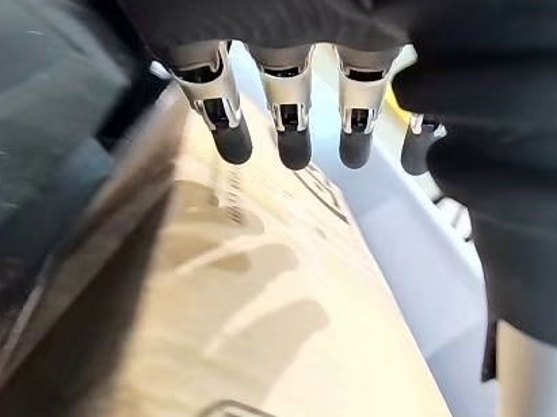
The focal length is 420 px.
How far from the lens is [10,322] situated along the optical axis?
0.145 m

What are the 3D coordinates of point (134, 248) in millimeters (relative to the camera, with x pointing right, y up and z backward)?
(-44, -13, -133)

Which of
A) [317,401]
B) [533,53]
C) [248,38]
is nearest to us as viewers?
[533,53]

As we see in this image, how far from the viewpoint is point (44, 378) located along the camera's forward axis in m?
0.107

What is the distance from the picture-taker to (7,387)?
116 mm

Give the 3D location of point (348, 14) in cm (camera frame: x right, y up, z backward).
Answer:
(1.1, 3.0, -6.9)

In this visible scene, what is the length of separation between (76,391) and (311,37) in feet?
0.294

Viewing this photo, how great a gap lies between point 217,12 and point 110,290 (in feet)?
0.260

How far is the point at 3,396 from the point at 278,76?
0.393 ft

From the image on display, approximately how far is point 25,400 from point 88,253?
5.1 cm

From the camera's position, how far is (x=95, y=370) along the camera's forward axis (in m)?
0.098

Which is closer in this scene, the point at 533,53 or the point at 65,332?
the point at 533,53

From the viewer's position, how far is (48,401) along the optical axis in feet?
0.318

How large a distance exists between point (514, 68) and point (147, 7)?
2.58 inches

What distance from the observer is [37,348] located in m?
0.121

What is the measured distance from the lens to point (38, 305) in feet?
0.460

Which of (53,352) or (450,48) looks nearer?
(450,48)

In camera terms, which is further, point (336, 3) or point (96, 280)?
point (96, 280)

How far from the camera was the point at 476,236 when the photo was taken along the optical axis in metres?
0.068

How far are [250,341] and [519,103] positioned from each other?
3.91 inches

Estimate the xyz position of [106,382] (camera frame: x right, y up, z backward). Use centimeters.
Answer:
(-3.7, -3.8, -9.2)

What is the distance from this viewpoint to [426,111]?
0.062 m

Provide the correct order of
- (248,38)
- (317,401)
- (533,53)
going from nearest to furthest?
(533,53), (248,38), (317,401)
